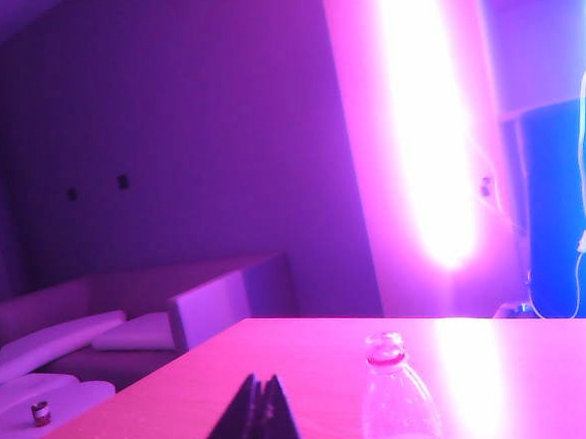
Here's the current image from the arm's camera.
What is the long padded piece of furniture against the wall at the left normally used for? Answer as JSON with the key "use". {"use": "sitting on"}
Which of the two, point (x=502, y=56) or point (x=284, y=159), is further from the camera? point (x=284, y=159)
Please tell me the depth of the table @ (x=281, y=358) as seen from the camera. Answer in metres. Just the number. 0.98
Between point (x=386, y=152) and point (x=304, y=40), what's closest to the camera? point (x=386, y=152)
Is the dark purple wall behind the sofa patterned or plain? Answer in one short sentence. The wall looks plain, with no pattern on it.
which is nearer, point (x=404, y=427) or point (x=245, y=53) point (x=404, y=427)
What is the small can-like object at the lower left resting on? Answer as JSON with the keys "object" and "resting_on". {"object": "small can-like object", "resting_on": "low table with a pale rounded top"}
